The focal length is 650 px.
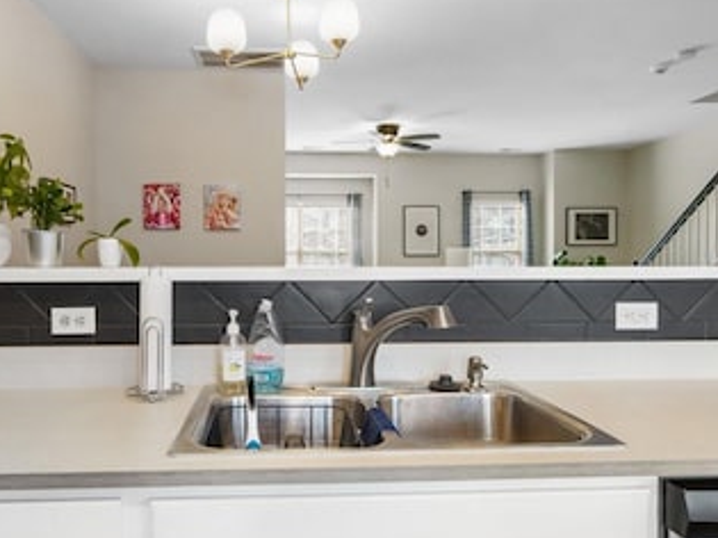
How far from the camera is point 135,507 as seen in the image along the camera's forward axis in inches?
39.0

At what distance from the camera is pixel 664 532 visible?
1.11 meters

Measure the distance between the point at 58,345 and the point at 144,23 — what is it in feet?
8.66

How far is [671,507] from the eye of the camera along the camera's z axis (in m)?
1.10

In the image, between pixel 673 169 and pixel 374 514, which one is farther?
pixel 673 169

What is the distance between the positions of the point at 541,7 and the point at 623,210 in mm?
5247

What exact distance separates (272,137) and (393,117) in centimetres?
190

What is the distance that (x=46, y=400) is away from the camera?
4.65 ft

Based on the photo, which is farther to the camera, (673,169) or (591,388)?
(673,169)

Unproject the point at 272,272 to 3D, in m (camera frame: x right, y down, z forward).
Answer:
(-0.23, 0.01, 1.65)

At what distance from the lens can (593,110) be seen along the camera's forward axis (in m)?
6.11

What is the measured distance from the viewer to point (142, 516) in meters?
0.99

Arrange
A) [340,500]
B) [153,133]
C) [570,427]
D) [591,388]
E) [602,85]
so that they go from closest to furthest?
[340,500], [570,427], [591,388], [153,133], [602,85]

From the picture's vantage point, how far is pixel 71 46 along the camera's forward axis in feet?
12.7

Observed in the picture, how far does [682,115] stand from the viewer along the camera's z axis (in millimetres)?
6413

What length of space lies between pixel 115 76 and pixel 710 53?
4.03 meters

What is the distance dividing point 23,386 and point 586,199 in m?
7.78

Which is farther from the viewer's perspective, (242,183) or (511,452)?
(242,183)

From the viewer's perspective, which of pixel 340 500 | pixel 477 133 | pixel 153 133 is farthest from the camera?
pixel 477 133

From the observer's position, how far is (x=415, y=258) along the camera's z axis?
27.5ft

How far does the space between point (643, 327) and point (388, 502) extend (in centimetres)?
104

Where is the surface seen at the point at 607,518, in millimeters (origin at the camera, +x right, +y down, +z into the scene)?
(400, 409, 1094)

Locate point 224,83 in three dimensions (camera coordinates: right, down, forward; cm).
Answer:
(-97, -132, 453)
